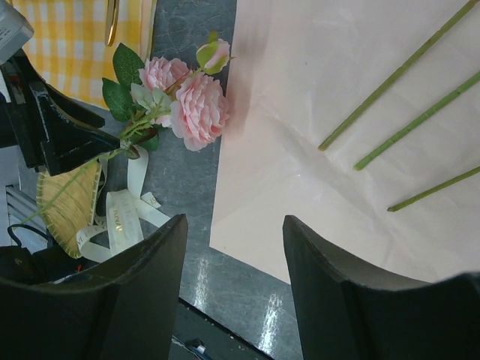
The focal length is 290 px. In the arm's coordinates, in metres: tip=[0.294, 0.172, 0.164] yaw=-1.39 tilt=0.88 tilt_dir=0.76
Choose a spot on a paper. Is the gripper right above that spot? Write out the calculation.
Paper: pixel (312, 56)
Going straight down, the gripper lands at: (325, 179)
Error right in the image ≈ -0.016 m
Error up in the image ≈ 0.110 m
Image right, in the arm's axes = (cos(yaw), sin(yaw)) = (cos(-1.39), sin(-1.39)) = (0.180, -0.984)
Image up, in the arm's axes = (-sin(yaw), cos(yaw)) = (0.984, 0.180)
Move = error right × image right + error up × image up = -0.016 × (0.180, -0.984) + 0.110 × (0.984, 0.180) = (0.105, 0.036) m
New position = tip + move = (0.294, 0.172) + (0.105, 0.036) = (0.399, 0.208) m
Length of the move = √(0.105² + 0.036²) = 0.111 m
Lined up (within 0.02 m)? 0.111 ≥ 0.02, so no
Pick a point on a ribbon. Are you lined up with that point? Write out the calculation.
Ribbon: pixel (125, 205)
Going straight down, the gripper lands at: (325, 179)
Error right in the image ≈ -0.281 m
Error up in the image ≈ -0.059 m
Image right, in the arm's axes = (cos(yaw), sin(yaw)) = (cos(-1.39), sin(-1.39)) = (0.180, -0.984)
Image up, in the arm's axes = (-sin(yaw), cos(yaw)) = (0.984, 0.180)
Move = error right × image right + error up × image up = -0.281 × (0.180, -0.984) + (-0.059) × (0.984, 0.180) = (-0.109, 0.266) m
New position = tip + move = (0.294, 0.172) + (-0.109, 0.266) = (0.185, 0.438) m
Length of the move = √((-0.109)² + 0.266²) = 0.287 m
Lined up (within 0.02 m)? 0.287 ≥ 0.02, so no
